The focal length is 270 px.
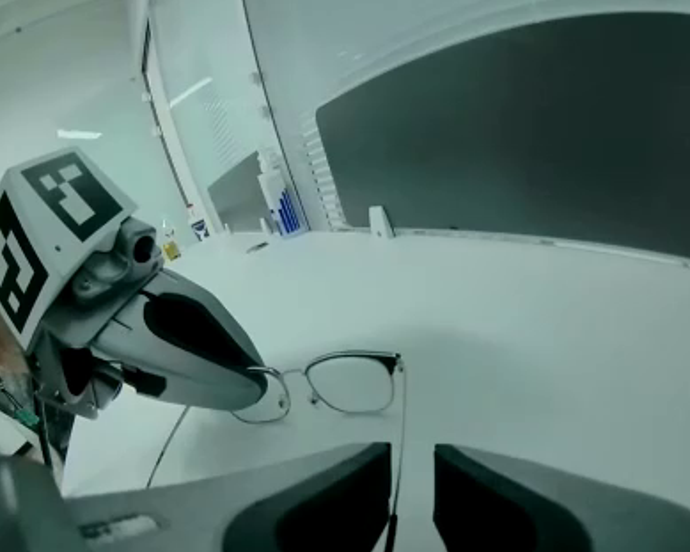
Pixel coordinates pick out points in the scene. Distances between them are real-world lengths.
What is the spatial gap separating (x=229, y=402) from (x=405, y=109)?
0.39 m

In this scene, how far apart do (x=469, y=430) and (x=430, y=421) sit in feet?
0.08

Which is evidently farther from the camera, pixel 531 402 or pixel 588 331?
pixel 588 331

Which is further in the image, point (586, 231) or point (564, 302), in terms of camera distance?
point (586, 231)

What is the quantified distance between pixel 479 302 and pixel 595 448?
157mm

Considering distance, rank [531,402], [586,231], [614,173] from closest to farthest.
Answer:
[531,402]
[614,173]
[586,231]

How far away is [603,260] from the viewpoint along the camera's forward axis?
0.658 ft

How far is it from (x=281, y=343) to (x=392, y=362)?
0.442ft

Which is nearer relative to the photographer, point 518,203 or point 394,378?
point 394,378

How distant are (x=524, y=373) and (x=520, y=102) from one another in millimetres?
271

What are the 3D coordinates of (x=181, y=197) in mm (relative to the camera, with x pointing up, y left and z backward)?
(500, 1047, -1659)

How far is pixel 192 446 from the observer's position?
0.627ft

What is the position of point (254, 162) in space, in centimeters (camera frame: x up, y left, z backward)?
(32.3, 26.6, -76.5)

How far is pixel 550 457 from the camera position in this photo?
3.57 inches

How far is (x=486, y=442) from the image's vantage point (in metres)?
0.11

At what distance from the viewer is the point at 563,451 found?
8.9 cm

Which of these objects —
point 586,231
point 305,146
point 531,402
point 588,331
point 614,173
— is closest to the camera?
point 531,402

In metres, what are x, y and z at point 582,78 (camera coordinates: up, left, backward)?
(0.196, -0.203, -0.160)

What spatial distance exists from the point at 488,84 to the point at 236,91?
75.2cm

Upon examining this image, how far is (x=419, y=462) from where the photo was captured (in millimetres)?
122

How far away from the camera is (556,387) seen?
12.2 cm

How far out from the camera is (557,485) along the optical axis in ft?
0.14

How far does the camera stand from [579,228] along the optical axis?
0.731 ft
